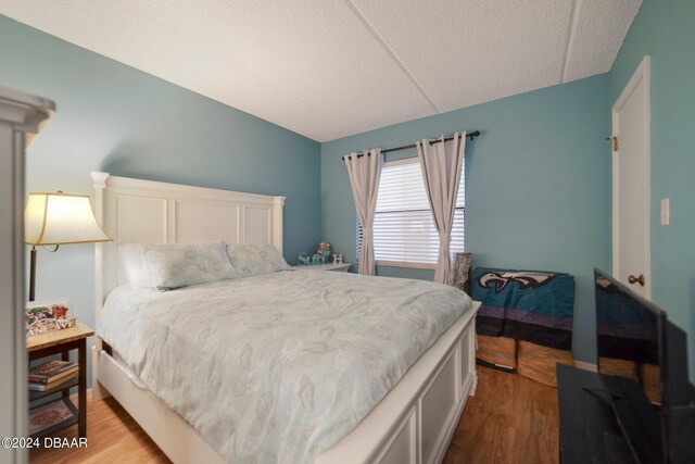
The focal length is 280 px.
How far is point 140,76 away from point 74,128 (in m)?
0.69

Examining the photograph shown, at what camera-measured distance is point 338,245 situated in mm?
3924

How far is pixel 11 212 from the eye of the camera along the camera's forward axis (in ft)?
1.31

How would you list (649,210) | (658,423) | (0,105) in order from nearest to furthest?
1. (0,105)
2. (658,423)
3. (649,210)

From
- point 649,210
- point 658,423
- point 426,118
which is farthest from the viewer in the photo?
point 426,118

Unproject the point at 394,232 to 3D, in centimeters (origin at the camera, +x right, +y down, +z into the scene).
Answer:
(59, 0, 348)

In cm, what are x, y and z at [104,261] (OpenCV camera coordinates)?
(-176, 21, 201)

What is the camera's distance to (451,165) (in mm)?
2953

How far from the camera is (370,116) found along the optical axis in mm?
3201

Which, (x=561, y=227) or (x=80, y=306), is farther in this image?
(x=561, y=227)

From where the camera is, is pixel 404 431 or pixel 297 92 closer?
pixel 404 431

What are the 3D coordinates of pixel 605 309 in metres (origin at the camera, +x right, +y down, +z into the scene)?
(0.99, 0.30, 1.06)

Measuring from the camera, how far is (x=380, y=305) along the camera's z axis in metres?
1.45

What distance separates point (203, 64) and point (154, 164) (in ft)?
3.03

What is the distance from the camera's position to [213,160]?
9.18ft

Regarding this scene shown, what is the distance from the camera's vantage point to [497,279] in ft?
8.36

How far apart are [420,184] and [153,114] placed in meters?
2.73

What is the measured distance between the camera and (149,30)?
1829 mm

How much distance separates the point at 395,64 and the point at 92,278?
2812mm

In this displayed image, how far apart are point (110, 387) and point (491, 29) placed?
11.3 ft

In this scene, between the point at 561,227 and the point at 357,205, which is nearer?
the point at 561,227

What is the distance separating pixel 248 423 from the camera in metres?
0.91

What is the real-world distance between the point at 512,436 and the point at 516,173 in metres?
2.19
